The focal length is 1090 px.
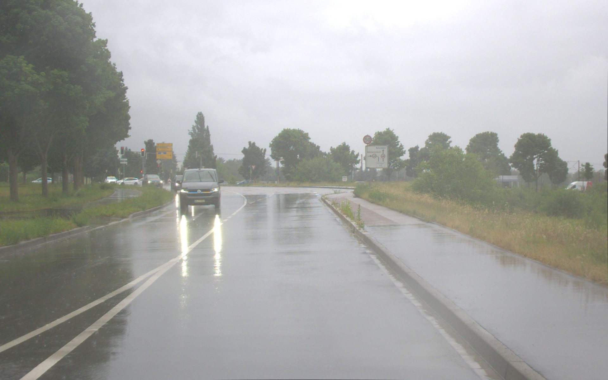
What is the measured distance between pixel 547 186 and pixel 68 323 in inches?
236

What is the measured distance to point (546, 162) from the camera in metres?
13.4

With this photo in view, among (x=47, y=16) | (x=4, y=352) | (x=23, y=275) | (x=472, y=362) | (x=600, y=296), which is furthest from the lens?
(x=47, y=16)

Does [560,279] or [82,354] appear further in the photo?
[560,279]

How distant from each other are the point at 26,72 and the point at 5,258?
28887mm

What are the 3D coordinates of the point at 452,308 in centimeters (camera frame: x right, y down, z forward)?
(158, 127, 1136)

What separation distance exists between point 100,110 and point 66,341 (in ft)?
175

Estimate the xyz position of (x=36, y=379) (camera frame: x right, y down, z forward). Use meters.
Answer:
(-1.94, 1.41, 7.95)

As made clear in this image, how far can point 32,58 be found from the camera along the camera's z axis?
4834cm

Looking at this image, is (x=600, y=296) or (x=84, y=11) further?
(x=84, y=11)

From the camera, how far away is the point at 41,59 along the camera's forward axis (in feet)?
170

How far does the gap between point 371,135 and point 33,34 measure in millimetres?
27692

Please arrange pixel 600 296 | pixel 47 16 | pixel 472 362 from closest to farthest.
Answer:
pixel 472 362 → pixel 600 296 → pixel 47 16

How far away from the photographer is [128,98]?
71.4 meters

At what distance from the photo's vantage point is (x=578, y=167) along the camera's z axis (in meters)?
13.3

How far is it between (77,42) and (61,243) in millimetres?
23823

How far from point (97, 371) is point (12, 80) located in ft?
136

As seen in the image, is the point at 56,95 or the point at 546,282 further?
the point at 56,95

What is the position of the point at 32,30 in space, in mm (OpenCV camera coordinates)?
(-12146, -6981, 48918)

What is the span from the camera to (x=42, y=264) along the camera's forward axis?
26099 millimetres

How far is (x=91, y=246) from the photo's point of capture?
3172 cm

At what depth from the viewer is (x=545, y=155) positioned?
1345 centimetres

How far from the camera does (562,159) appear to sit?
13.3 meters
